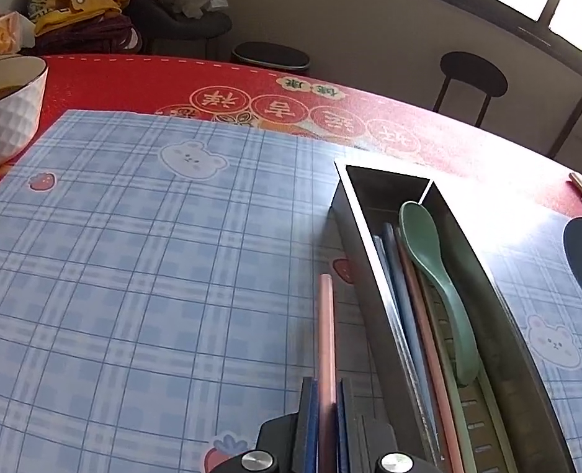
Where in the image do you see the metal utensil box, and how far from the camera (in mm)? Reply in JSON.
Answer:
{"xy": [528, 370], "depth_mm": 187}

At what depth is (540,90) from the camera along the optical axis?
1.17 m

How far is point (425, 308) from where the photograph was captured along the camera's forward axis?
256 mm

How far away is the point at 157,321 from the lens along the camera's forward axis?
0.689ft

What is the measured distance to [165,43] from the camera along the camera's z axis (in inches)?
37.12

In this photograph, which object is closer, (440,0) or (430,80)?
(440,0)

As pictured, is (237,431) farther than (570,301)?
No

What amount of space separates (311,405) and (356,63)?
127.3 centimetres

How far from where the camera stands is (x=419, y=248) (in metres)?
0.28

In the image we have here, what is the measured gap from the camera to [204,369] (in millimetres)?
195

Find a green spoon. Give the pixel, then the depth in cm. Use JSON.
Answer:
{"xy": [437, 274], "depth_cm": 25.9}

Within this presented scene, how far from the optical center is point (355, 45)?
3.755 ft

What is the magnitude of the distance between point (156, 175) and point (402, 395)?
25.4 centimetres

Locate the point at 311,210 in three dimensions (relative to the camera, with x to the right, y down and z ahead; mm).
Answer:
(16, -21, 312)

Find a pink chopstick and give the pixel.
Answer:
[326, 330]

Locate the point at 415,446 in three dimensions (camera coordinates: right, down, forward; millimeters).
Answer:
(59, 100, 157)

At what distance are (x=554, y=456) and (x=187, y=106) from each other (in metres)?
0.46

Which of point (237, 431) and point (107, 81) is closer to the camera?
point (237, 431)

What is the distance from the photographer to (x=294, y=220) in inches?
11.78

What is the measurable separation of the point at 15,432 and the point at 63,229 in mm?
150
